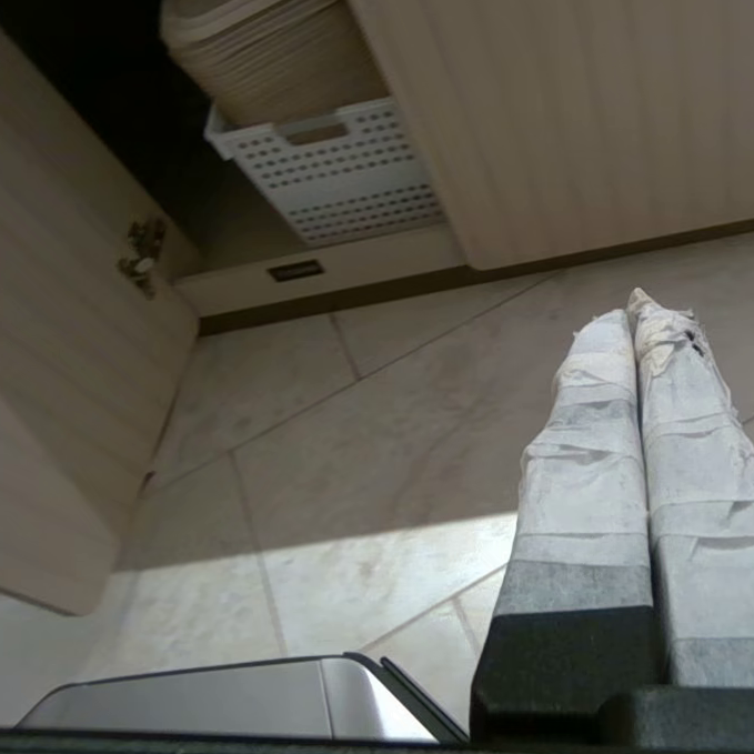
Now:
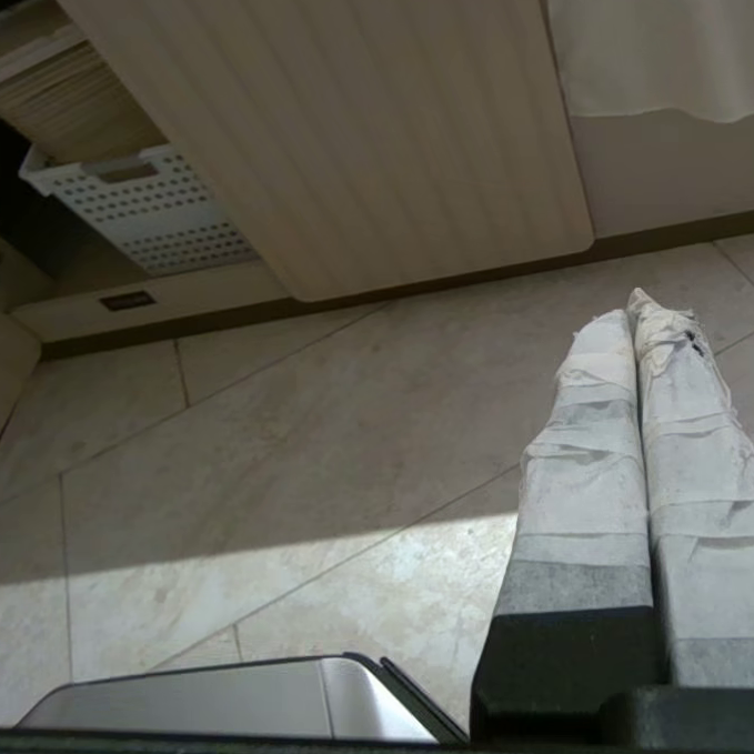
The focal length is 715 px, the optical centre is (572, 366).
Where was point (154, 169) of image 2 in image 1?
[345, 129]
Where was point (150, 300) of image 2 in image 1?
[319, 269]
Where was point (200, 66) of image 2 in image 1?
[443, 10]
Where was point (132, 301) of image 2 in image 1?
[300, 271]
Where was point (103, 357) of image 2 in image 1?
[256, 332]
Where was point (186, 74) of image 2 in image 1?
[426, 20]
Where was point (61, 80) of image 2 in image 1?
[264, 35]
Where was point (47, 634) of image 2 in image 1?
[247, 611]
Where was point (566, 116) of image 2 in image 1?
out of view
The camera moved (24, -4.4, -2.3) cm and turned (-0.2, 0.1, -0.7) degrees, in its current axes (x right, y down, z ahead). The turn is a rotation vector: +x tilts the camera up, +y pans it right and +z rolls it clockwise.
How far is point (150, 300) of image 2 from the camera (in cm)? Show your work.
In image 1: (319, 269)
Lens distortion: small
Without the rotation = (319, 269) rotated by (0.2, -0.1, 0.7) degrees = (319, 263)
Disparity in x = 319 - 150 = 169 px
Pixels from centre = 319 - 572 = -253 px
Depth = (focal length × move right - pixels from centre × move ahead) / disparity = (715 × 24 - (-253) × (-2.3)) / 169 = (17160 - 581.9) / 169 = 16578.1 / 169 = 98.1 cm
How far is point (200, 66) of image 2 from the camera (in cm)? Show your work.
In image 1: (443, 10)
Lens distortion: small
Without the rotation = (443, 10) rotated by (0.2, -0.1, 0.7) degrees = (446, 5)
Disparity in x = 446 - 200 = 246 px
Pixels from centre = 446 - 572 = -126 px
Depth = (focal length × move right - pixels from centre × move ahead) / disparity = (715 × 24 - (-126) × (-2.3)) / 246 = (17160 - 289.8) / 246 = 16870.2 / 246 = 68.6 cm
